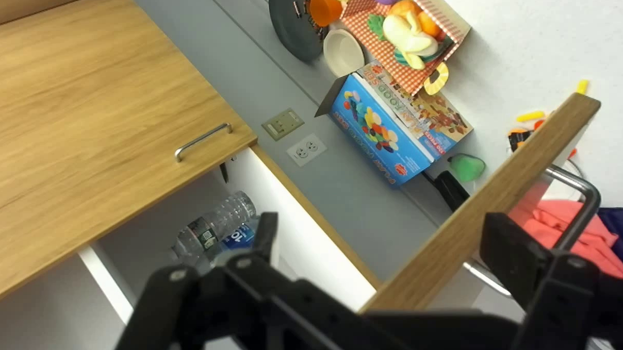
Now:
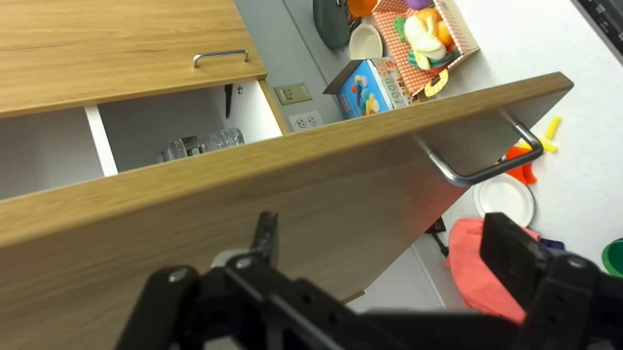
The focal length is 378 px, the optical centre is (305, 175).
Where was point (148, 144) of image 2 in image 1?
[154, 241]
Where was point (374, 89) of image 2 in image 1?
[369, 102]
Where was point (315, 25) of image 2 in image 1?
[281, 41]
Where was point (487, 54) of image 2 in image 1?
[481, 30]
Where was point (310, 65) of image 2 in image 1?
[291, 87]
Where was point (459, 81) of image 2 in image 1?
[458, 66]
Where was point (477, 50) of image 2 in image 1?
[469, 30]
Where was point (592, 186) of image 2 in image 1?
out of view
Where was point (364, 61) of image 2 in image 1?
[350, 75]
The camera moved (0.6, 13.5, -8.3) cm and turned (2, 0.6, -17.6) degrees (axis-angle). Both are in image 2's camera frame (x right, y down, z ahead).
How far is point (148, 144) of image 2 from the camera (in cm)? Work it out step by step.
Same point in image 1: (154, 241)
Lens distortion: small
Corrected for the turn = (154, 241) rotated by (-2, -0.6, 17.6) degrees = (134, 205)
Shift in y = 205 − 144 = 61 px
Pixels from centre = 205 − 175 = 30 px
Depth = (focal length × move down − pixels from centre × move ahead) / shift = (378 × 13.5 − 30 × (-8.3)) / 61 = (5103 − (-249)) / 61 = 5352 / 61 = 87.7 cm
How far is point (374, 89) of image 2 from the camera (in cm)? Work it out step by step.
Same point in image 1: (369, 102)
Lens distortion: small
Corrected for the turn = (369, 102) rotated by (-2, -0.6, 17.6) degrees = (382, 137)
Shift in y = 137 − 89 = 48 px
Pixels from centre = 137 − 175 = -38 px
Depth = (focal length × move down − pixels from centre × move ahead) / shift = (378 × 13.5 − (-38) × (-8.3)) / 48 = (5103 − 315.4) / 48 = 4787.6 / 48 = 99.7 cm
